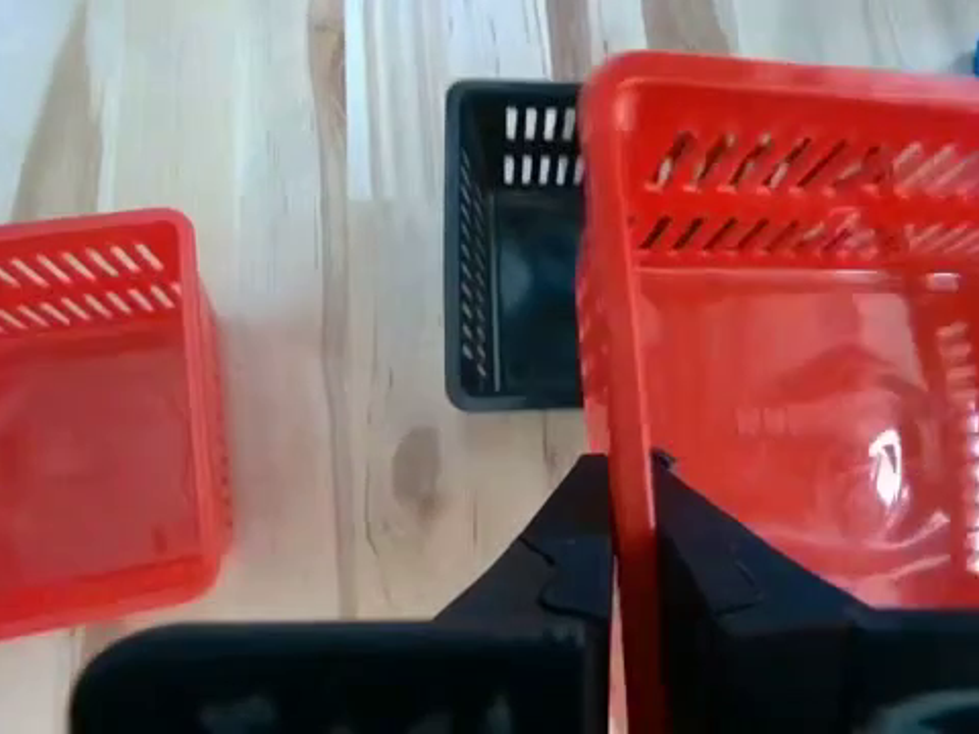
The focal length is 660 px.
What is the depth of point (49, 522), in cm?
22.2
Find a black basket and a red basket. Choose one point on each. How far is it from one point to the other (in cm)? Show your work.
Black basket: at (512, 192), depth ~ 26.4 cm
Red basket: at (60, 496), depth ~ 22.4 cm
Offset in the image plane ~ 19.1 cm
Depth offset = 26.4 - 22.4 = 4.0 cm
Straight-line distance = sqrt(offset in the image plane**2 + depth offset**2) = sqrt(19.1**2 + 4.0**2) = 19.5 cm
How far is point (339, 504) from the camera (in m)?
0.233
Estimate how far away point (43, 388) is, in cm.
23.1
